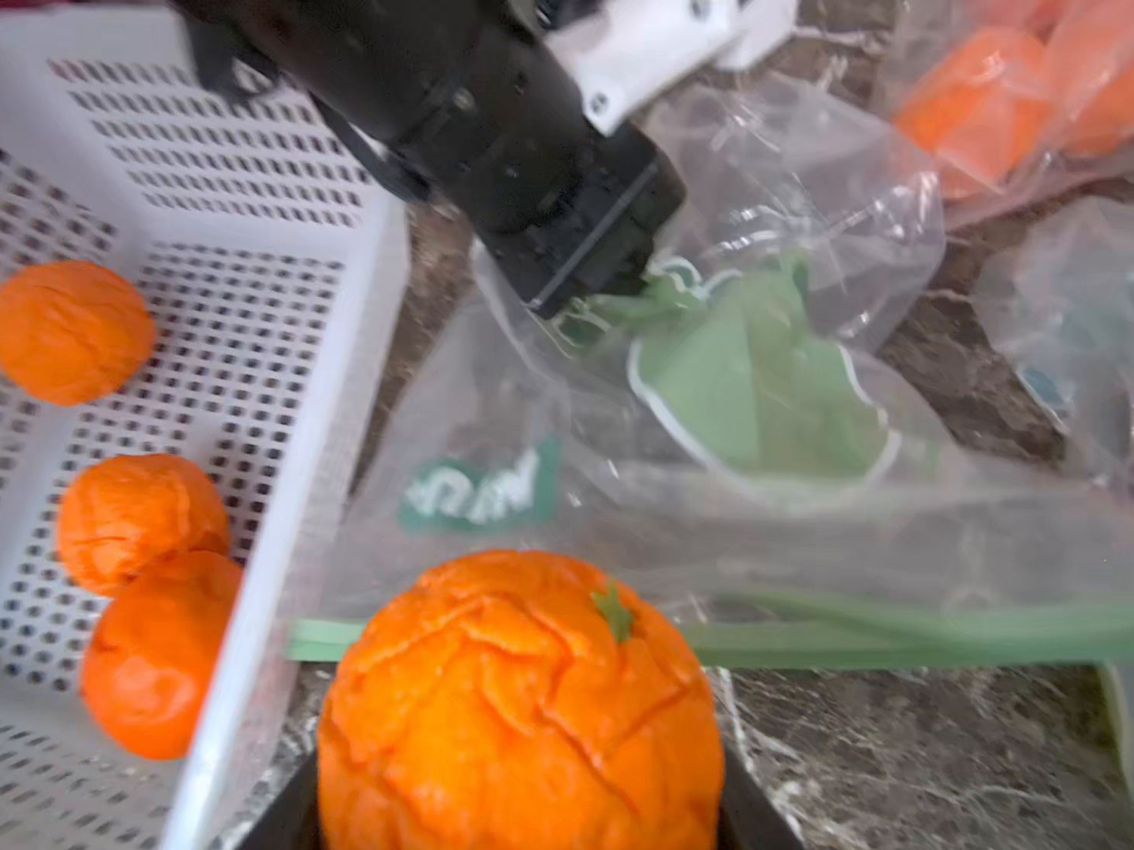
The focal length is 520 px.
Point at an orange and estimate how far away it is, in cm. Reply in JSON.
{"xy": [518, 737], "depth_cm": 6.4}
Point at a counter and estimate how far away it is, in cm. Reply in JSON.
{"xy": [942, 760], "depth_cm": 21.9}
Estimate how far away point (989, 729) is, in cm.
22.0
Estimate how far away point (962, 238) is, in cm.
27.8
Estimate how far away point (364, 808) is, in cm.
6.5
